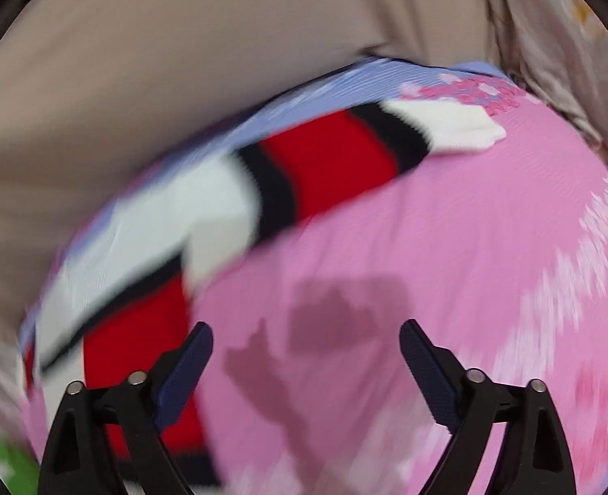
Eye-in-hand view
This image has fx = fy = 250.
Operator: Locate the sheet with one point. If something is missing from the image, reply "null".
Robot: (448, 288)
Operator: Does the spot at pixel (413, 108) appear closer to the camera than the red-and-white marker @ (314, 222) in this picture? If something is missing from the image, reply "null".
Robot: null
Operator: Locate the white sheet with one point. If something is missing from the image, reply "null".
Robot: null
